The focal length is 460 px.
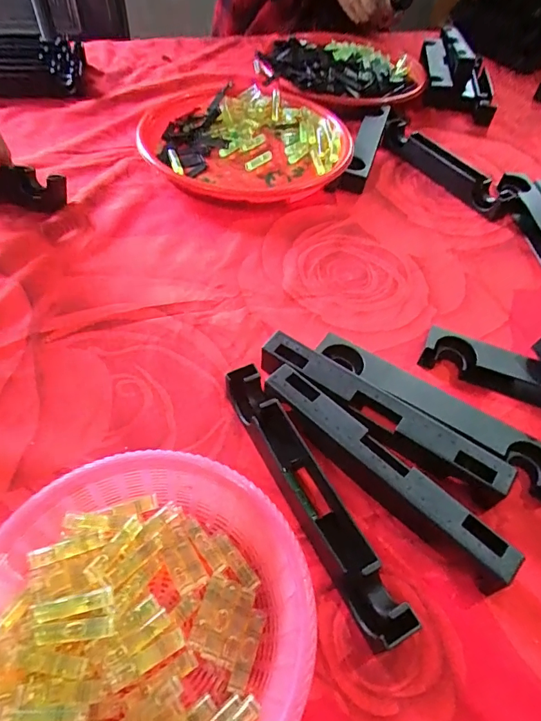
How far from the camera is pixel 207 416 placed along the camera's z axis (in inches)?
13.62

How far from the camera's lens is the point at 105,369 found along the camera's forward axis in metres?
0.361

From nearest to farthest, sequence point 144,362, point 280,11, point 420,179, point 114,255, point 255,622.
point 255,622 → point 144,362 → point 114,255 → point 420,179 → point 280,11

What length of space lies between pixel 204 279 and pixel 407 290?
196 mm

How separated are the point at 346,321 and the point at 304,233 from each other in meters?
0.129

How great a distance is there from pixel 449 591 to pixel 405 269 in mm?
298

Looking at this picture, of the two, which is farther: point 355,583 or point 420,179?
point 420,179

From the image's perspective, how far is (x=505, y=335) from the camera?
41.8cm

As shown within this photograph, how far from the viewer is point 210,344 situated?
38.9cm

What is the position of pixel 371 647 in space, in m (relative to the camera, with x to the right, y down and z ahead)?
(0.059, 0.166, 0.264)

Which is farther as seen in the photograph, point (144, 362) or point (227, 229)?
point (227, 229)

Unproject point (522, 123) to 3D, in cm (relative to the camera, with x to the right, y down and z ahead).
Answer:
(37.0, -34.9, 67.3)

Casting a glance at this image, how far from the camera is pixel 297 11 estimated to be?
915 mm

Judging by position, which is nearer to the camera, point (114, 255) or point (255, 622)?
point (255, 622)

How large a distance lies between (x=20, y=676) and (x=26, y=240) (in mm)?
359

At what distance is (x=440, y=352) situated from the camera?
1.275 feet

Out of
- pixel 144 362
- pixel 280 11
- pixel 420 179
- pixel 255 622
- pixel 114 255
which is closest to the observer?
pixel 255 622

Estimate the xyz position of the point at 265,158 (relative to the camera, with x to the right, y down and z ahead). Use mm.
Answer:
(-6, -247, 559)

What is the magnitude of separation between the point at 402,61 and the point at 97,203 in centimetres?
57.5

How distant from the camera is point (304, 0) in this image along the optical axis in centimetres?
89.4

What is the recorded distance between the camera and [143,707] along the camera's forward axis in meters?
0.231

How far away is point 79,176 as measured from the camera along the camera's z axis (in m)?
0.515

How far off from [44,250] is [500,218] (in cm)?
49.2
